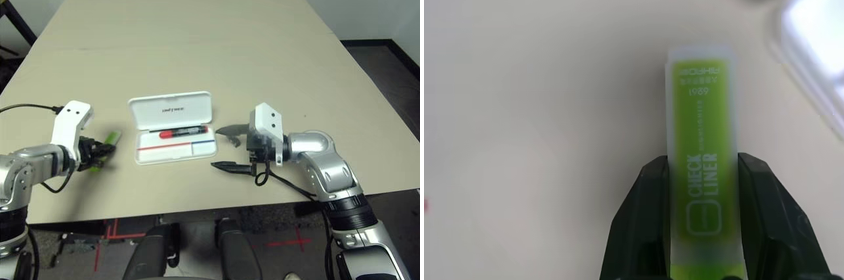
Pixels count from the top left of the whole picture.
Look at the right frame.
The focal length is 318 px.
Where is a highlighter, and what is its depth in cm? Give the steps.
Location: (699, 138)
Opposite edges: (670, 172), (737, 167)
Size in the image = √((737 - 670)² + (172 - 167)²) = 67 px
Actual size ≈ 2.4 cm
Depth = focal length · actual size / size in the image = 318 · 2.4 / 67 = 11.4 cm
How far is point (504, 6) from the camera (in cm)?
16.4
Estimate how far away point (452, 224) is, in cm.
15.8
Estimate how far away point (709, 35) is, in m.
0.162
